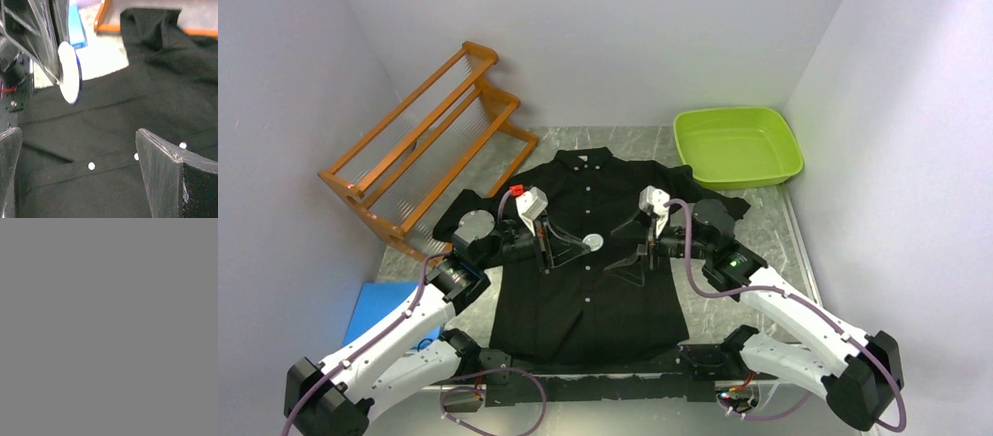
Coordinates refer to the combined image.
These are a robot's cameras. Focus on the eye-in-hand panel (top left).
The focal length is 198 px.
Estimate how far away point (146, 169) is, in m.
0.12
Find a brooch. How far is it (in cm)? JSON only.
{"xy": [69, 75], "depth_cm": 13.3}
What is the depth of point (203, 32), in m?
0.49
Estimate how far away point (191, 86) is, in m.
0.43
